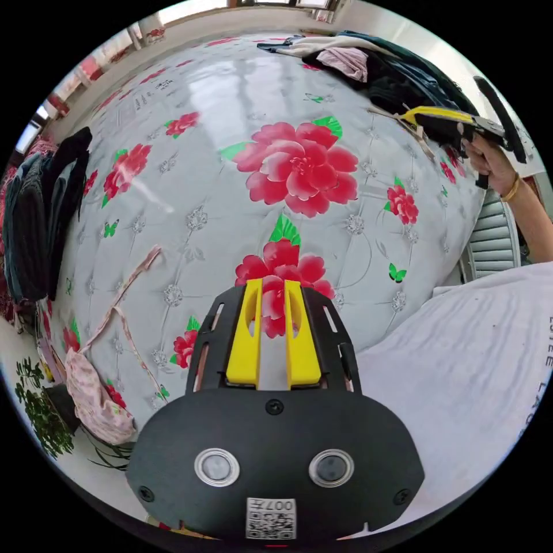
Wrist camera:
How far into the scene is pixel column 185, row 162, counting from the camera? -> 21.7 cm
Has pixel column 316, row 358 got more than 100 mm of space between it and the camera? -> Nope
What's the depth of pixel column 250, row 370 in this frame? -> 6.3 cm
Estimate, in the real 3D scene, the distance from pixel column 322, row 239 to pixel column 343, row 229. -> 3.9 cm
